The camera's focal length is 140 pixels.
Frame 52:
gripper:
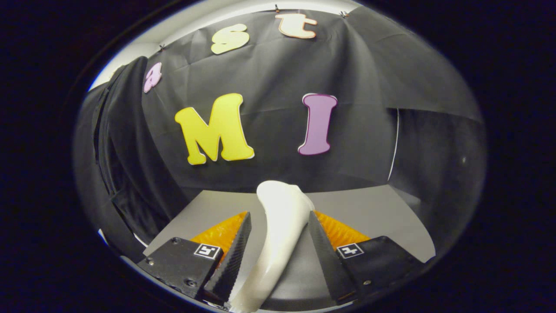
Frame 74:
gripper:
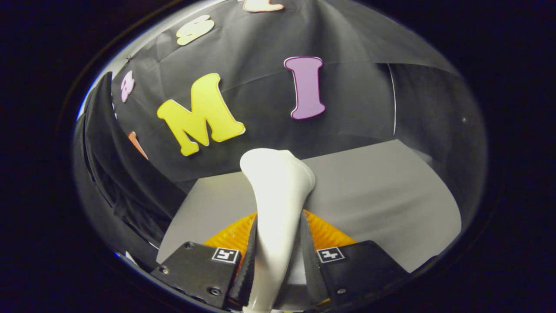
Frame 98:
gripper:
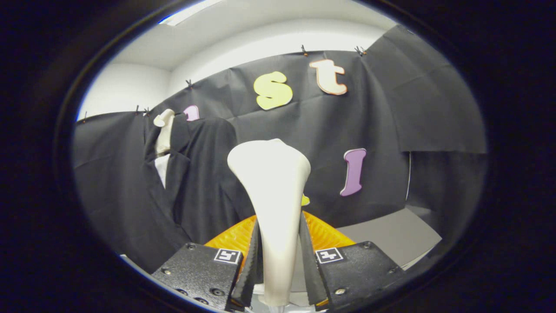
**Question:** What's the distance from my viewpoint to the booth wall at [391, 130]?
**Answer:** About 55.8 cm.

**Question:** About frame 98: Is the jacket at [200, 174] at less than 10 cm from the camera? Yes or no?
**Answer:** No

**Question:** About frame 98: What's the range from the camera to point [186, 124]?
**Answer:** Roughly 29.8 cm from the viewpoint.

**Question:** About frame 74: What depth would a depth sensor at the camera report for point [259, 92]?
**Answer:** It's 47.4 cm away.

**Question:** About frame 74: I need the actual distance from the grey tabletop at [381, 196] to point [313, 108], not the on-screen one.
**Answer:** approx 49.5 cm

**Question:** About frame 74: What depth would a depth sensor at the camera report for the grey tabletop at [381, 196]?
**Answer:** It's roughly 13.9 cm from the lens.

